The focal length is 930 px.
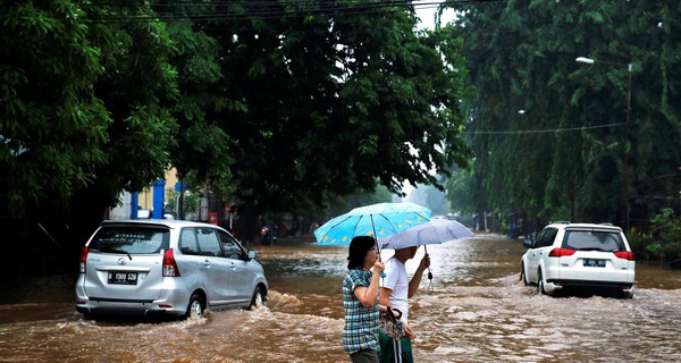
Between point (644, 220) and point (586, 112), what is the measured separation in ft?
16.5

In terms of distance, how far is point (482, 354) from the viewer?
1169cm

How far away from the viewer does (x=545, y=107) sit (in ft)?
132

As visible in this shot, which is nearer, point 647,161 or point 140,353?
point 140,353

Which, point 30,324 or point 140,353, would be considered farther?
point 30,324

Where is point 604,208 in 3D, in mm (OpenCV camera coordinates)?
(11382, 1150, 40031)

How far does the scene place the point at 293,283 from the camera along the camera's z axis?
23.6 meters

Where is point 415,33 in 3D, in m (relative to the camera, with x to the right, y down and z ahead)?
(2.06, -4.04, 25.31)

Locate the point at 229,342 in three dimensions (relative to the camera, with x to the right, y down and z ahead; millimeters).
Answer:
(-1447, 2099, 12133)

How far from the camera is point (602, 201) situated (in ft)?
128

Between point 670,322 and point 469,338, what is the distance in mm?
4221

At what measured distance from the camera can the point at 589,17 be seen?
123ft

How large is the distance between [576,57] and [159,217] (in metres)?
19.7

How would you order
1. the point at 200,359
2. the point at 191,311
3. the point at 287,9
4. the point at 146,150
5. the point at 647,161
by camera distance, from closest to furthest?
the point at 200,359 < the point at 191,311 < the point at 146,150 < the point at 287,9 < the point at 647,161

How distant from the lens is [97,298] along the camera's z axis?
43.0ft

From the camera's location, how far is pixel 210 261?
14023mm

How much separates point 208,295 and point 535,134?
98.0ft

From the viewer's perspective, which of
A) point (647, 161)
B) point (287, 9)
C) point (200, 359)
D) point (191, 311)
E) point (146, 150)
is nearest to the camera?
point (200, 359)

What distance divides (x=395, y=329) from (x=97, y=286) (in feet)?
24.1

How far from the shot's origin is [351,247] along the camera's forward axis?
259 inches

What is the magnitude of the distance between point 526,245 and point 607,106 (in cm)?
2012

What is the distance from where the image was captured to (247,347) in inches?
467

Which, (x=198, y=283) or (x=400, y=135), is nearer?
(x=198, y=283)
